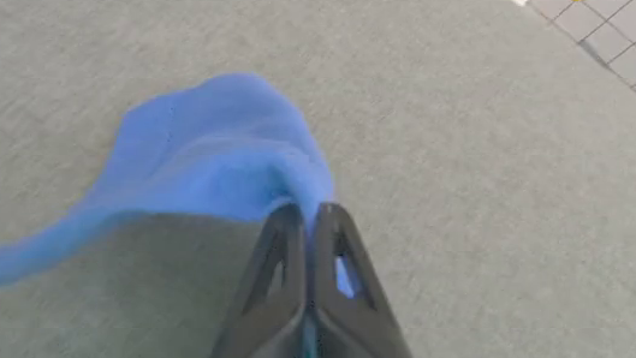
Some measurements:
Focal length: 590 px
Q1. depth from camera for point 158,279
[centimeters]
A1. Roughly 17.4 cm

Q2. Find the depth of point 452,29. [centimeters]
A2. Roughly 29.0 cm

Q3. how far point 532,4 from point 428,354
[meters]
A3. Roughly 0.754 m

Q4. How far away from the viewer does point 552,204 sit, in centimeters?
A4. Roughly 25.6 cm

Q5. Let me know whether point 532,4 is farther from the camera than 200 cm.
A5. No

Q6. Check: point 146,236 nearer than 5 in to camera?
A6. No

